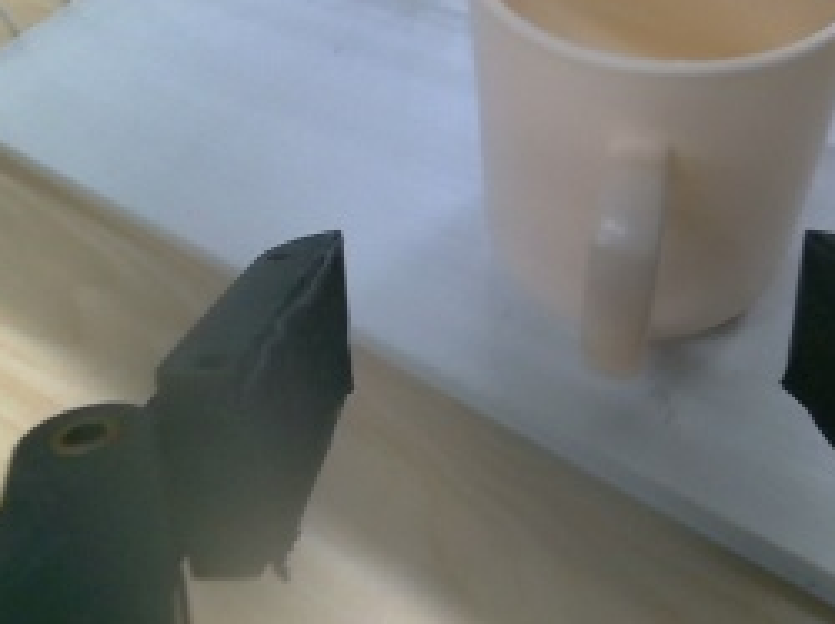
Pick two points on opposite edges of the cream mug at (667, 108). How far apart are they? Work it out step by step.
True size ≈ 7.6 cm
Edge pixels: (473, 40), (816, 160)
Size in pixels = √((816 - 473)² + (160 - 40)²) = 363 px
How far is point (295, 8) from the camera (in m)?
0.301
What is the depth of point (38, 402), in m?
0.209
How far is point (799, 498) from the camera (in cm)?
16.3
